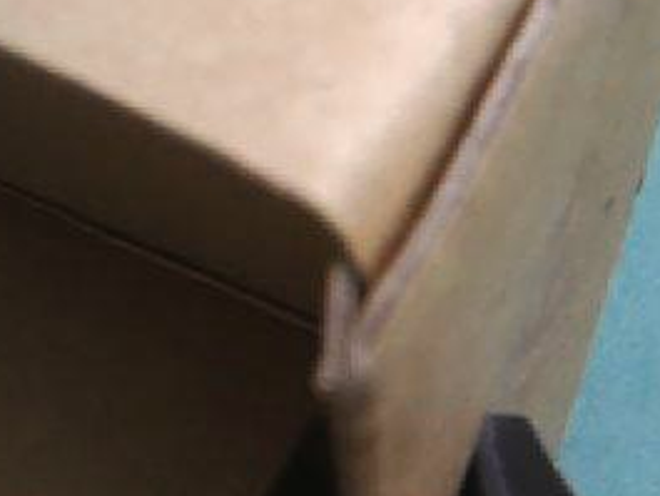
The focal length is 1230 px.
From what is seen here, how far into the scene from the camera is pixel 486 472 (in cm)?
10.5

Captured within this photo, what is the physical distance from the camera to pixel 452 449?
4.10 inches

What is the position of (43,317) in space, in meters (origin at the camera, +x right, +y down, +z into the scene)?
(-0.062, 0.015, 0.273)

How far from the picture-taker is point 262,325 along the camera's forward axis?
0.270 m

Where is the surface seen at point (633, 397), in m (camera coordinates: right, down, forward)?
(0.066, 0.033, 0.268)

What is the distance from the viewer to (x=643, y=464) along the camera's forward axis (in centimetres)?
25.9

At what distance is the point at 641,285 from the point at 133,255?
0.117m

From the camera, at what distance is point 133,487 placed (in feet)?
0.826

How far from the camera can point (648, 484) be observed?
0.257 metres

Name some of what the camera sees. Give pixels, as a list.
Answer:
- side wall [606,140]

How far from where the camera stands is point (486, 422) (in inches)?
4.63

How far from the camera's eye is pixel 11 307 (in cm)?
27.5

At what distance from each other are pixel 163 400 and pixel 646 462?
0.102 m
